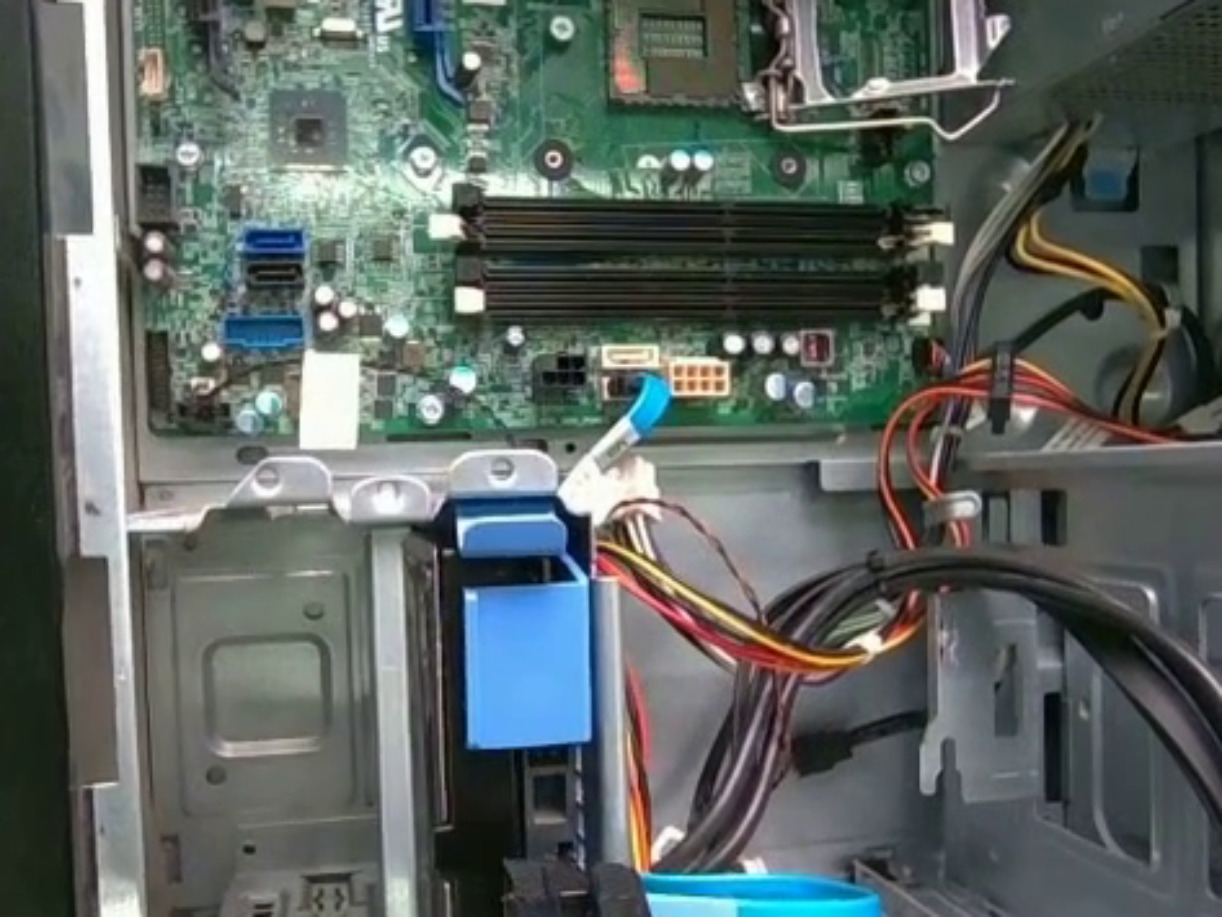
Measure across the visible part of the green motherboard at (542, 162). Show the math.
Physical size: about 24.4 cm
Edges: (138, 162), (931, 162)
Size in pixels = 931 - 138 = 793 px
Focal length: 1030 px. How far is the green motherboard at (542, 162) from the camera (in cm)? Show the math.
Depth = focal length * physical size / size in pixels = 1030 * 24.4 / 793 = 31.7 cm
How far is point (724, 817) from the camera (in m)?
0.263
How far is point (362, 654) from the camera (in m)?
0.315
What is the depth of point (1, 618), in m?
0.136
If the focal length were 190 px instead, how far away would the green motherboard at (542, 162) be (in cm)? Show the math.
Depth = focal length * physical size / size in pixels = 190 * 24.4 / 793 = 5.8 cm
